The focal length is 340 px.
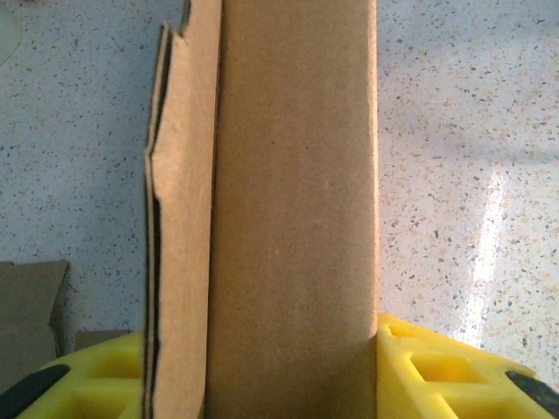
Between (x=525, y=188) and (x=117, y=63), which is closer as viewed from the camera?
(x=525, y=188)

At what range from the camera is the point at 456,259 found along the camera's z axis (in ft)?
0.75

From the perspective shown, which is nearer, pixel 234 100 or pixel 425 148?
pixel 234 100

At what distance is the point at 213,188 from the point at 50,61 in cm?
30.5

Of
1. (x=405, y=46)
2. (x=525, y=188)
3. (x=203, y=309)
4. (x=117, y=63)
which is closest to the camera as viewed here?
(x=203, y=309)

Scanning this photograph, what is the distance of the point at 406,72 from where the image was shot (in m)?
0.25

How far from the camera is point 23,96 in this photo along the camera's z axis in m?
0.29

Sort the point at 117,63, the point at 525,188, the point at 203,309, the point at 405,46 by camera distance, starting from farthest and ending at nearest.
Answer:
the point at 117,63, the point at 405,46, the point at 525,188, the point at 203,309

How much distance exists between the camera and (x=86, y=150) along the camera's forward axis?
0.892ft

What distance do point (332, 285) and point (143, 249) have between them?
212 mm

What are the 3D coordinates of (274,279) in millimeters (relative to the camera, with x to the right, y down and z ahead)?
(-1, 16, 75)

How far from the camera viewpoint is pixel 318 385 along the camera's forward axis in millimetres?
73

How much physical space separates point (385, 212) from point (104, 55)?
0.26 metres

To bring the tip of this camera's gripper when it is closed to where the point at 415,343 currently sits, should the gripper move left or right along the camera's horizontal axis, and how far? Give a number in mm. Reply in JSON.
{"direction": "right", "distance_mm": 28}

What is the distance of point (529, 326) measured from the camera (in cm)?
21.6

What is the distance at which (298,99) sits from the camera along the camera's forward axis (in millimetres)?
80

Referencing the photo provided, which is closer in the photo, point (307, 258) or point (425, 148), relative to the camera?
point (307, 258)

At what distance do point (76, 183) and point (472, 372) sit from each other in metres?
0.29

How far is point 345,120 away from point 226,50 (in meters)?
0.03

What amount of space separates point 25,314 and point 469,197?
321mm

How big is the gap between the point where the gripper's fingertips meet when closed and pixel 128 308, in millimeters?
195

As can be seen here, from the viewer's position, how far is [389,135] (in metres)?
0.25

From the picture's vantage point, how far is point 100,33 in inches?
11.35

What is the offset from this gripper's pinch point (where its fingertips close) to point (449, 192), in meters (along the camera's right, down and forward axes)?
(0.117, -0.046, 0.142)

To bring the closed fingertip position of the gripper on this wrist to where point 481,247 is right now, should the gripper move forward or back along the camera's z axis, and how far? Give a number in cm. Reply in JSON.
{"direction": "forward", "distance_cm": 13.4}

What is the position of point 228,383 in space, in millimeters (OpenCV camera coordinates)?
(-11, 38, 73)

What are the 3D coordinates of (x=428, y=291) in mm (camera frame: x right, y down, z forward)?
(100, 56, 227)
